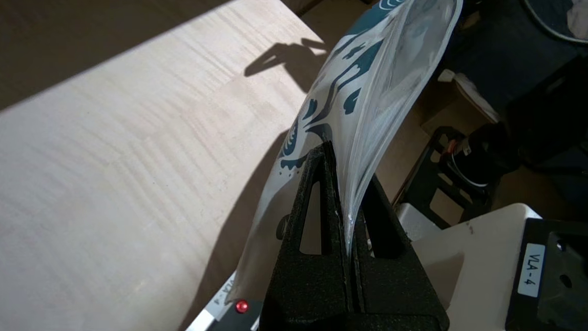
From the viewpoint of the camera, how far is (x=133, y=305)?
23.4 cm

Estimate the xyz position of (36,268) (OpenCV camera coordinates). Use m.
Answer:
(-0.166, 0.066, 0.221)

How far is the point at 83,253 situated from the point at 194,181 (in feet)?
0.305

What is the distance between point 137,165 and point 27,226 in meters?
0.079

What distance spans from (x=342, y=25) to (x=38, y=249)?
1.864 metres

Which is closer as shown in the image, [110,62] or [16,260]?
[16,260]

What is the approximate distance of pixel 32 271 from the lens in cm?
21.9

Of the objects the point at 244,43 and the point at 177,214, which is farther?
the point at 244,43

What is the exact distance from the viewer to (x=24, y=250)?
222 millimetres

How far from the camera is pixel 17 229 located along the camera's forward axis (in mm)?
225

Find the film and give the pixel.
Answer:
(368, 78)

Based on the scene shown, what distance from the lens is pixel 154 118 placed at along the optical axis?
0.966 feet

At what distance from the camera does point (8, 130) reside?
0.810 ft

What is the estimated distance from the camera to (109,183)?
0.259m

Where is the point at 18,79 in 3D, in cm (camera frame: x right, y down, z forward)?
(-21.2, -6.6, 26.4)

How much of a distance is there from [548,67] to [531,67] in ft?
0.182

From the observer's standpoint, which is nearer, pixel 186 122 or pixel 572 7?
pixel 186 122

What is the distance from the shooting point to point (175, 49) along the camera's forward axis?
13.09 inches
